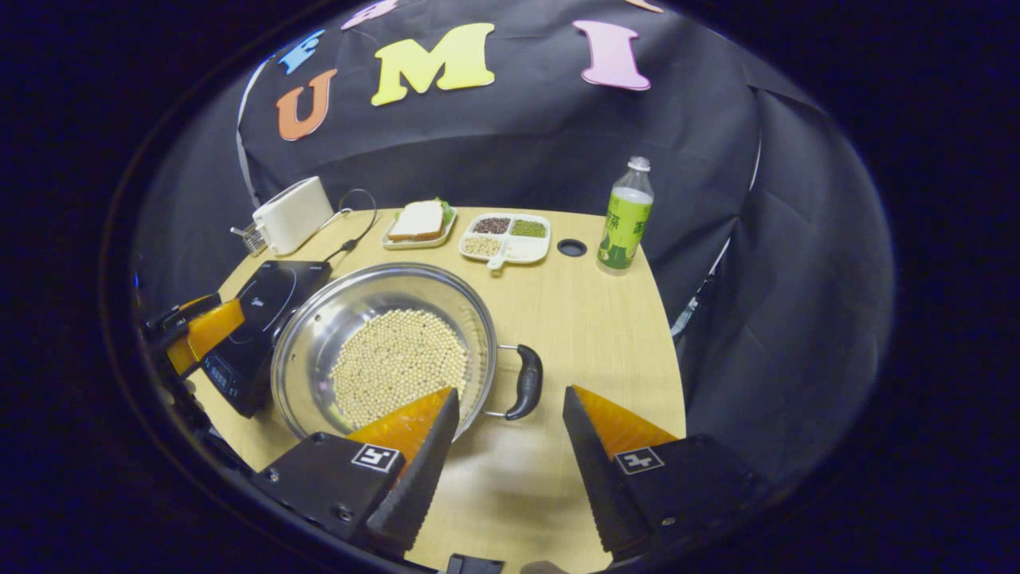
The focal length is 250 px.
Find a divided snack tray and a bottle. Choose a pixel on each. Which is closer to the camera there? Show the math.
Divided snack tray: at (522, 249), depth ≈ 44.7 cm
Bottle: at (632, 196), depth ≈ 30.0 cm
Depths: 30.0 < 44.7
Closer: bottle
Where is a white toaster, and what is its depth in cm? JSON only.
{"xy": [306, 202], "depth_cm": 49.2}
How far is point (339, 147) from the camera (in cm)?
54.1
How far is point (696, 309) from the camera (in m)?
0.826
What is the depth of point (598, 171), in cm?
57.4
